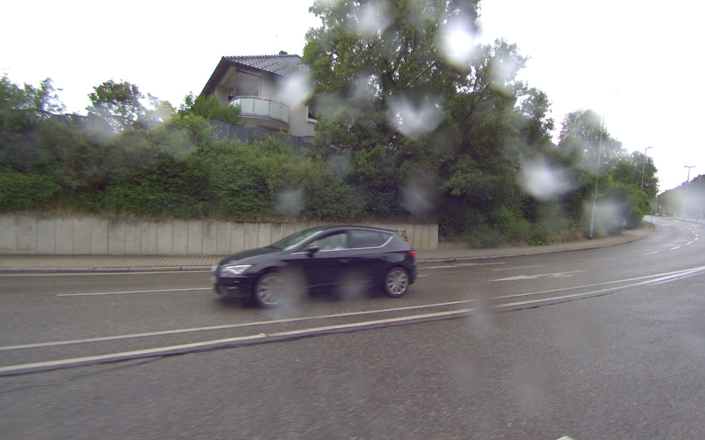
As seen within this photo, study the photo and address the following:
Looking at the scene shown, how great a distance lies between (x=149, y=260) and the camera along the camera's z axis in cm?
1265

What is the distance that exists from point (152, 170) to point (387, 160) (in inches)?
363

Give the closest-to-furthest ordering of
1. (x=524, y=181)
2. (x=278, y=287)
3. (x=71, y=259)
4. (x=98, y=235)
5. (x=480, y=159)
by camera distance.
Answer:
(x=278, y=287) < (x=71, y=259) < (x=98, y=235) < (x=480, y=159) < (x=524, y=181)

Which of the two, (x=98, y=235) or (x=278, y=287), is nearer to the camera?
(x=278, y=287)

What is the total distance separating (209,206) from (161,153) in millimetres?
2413

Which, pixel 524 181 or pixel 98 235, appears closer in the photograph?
pixel 98 235

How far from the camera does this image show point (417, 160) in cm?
1656

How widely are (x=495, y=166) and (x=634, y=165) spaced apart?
166 ft

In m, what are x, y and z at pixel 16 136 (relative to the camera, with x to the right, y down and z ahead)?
(-10.61, -2.56, 12.18)

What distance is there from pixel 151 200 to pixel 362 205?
27.1ft

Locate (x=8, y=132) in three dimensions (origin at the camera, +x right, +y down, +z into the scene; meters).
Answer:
(-10.94, -2.65, 12.24)

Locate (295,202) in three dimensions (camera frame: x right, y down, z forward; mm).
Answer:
(-2318, -663, 15319)

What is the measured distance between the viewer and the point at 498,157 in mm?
18006

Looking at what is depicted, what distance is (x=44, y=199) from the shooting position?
1260 centimetres

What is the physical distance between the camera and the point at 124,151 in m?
13.0

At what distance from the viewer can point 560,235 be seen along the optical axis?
82.6 feet

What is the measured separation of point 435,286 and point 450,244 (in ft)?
36.2

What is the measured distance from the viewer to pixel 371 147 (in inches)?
701

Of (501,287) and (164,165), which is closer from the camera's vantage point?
(501,287)

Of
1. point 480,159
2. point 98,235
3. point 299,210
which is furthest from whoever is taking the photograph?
point 480,159

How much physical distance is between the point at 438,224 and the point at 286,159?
8.70 m

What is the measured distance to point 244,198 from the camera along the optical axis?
14.7 meters

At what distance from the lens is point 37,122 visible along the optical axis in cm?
1243
